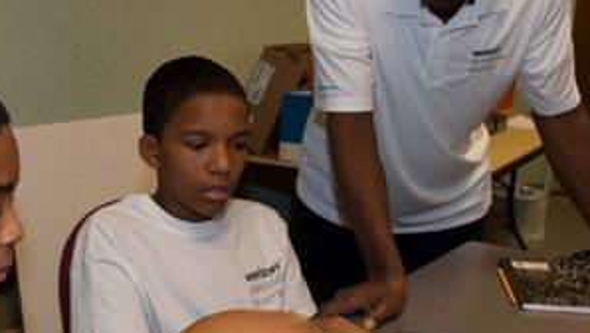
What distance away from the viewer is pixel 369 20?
1772mm

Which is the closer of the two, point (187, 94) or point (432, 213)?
point (187, 94)

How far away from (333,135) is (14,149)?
903 millimetres

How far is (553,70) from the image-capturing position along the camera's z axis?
6.11 ft

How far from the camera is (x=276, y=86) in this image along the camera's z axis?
3.08 meters

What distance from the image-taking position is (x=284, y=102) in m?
2.94

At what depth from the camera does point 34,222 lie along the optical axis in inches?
82.1

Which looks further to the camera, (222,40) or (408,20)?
(222,40)

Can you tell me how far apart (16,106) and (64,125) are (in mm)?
147

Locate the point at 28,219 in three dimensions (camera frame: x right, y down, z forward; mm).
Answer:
(-651, 127, 2071)

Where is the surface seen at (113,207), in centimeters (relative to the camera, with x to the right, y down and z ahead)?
(-31, 7, 147)

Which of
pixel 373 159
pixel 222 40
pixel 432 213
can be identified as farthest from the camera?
pixel 222 40

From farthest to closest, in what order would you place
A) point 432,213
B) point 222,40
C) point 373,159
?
point 222,40, point 432,213, point 373,159

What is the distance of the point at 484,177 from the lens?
2132mm

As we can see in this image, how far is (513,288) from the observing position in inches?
65.9

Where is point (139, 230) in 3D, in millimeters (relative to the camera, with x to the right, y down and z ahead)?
(-262, 108, 1449)

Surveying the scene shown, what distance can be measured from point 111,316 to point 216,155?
0.35 metres

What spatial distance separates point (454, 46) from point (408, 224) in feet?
1.47

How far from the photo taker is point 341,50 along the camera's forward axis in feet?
5.66

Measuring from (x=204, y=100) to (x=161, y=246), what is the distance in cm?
27

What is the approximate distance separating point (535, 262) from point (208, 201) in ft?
2.41

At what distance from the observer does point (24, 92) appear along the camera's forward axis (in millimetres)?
2232
